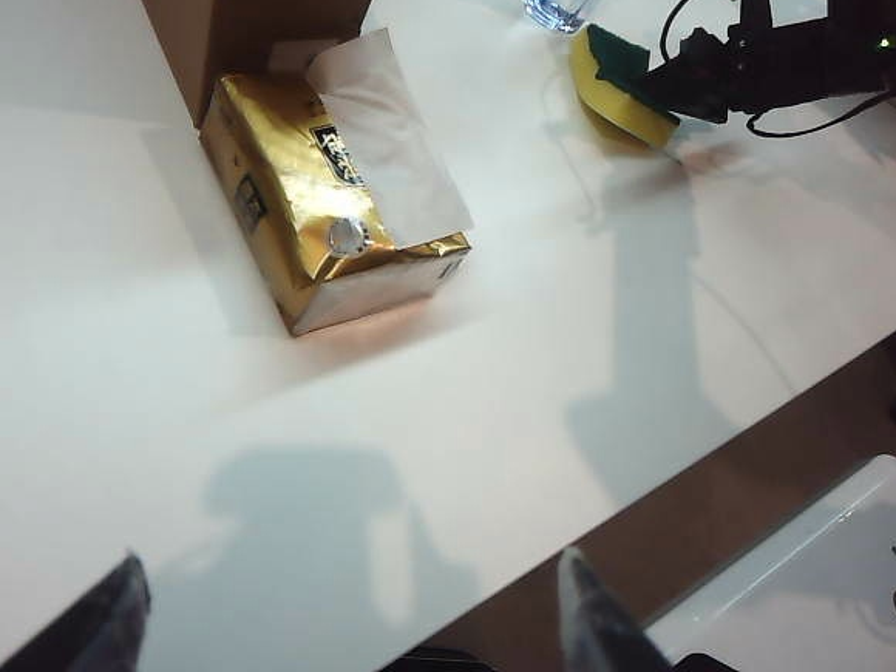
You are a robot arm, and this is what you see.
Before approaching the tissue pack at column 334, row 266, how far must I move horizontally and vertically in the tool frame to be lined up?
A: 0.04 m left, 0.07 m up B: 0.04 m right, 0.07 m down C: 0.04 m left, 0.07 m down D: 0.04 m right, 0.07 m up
C
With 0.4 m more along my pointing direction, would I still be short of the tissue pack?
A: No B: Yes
A
